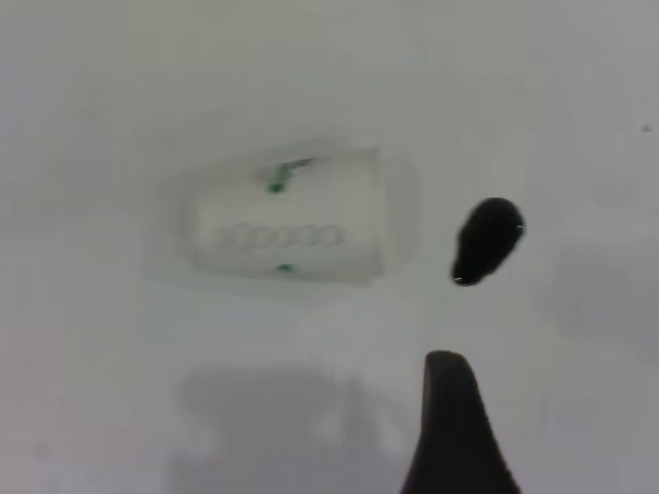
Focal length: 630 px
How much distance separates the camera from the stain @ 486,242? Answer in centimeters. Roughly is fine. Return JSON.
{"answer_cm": 46}
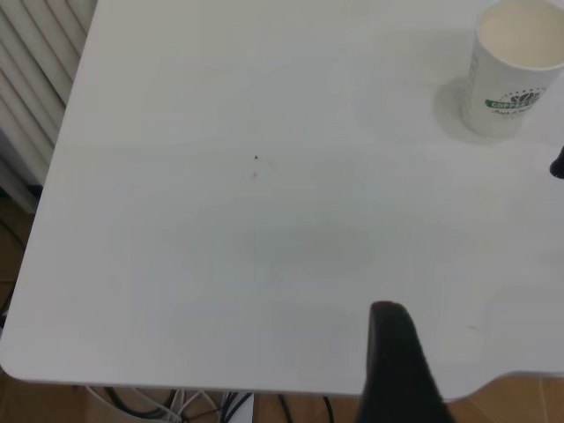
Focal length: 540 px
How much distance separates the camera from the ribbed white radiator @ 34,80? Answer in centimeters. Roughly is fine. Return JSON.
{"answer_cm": 98}
